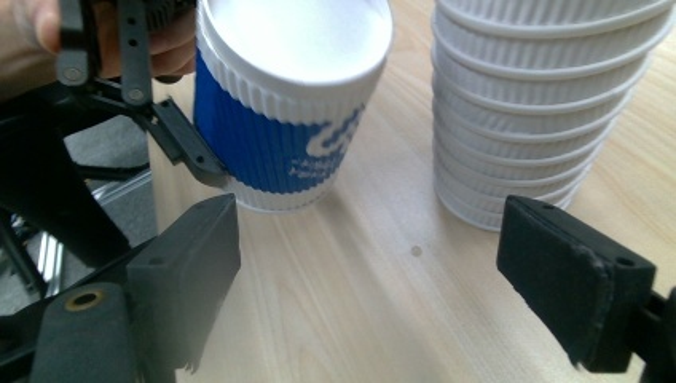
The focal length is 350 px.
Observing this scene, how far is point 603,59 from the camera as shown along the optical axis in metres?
0.11

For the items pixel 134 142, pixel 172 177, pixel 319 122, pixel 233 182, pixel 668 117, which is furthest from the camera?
pixel 134 142

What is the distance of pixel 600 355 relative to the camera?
0.07 metres

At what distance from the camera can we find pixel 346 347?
0.18m

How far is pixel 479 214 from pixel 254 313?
0.14 metres

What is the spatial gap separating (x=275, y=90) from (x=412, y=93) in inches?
7.91

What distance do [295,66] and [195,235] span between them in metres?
0.05

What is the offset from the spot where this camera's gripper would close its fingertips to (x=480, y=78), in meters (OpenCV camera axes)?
(0.043, -0.047, 0.012)

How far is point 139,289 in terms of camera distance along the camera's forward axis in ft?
0.20

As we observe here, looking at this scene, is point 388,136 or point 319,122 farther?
point 388,136

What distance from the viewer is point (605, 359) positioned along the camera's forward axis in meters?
0.07

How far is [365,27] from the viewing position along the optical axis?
10.8 centimetres

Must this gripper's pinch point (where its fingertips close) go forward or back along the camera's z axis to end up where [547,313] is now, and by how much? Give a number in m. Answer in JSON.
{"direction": "back", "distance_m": 0.033}

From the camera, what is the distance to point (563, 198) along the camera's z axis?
0.18 metres

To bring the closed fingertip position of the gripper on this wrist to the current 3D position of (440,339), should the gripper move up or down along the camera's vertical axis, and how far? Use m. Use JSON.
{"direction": "down", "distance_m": 0.066}

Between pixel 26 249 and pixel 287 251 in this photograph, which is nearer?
pixel 287 251

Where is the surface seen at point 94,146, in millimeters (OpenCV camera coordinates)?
(-1024, -190, 1452)

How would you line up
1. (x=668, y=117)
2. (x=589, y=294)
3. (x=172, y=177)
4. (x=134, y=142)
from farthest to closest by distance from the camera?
(x=134, y=142) > (x=172, y=177) > (x=668, y=117) > (x=589, y=294)

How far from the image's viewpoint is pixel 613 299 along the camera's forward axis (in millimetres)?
64

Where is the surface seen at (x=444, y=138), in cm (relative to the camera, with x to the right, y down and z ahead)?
(5.2, -2.6, 17.0)

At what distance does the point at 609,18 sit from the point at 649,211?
136 mm

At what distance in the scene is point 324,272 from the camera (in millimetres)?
204

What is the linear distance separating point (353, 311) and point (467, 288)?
0.06 meters

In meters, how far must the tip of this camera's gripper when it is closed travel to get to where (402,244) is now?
0.10

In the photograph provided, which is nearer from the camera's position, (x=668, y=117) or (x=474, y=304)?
(x=474, y=304)

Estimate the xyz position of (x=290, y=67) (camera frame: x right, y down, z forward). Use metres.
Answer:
(-0.013, -0.034, 0.094)

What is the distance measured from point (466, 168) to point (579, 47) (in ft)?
0.23
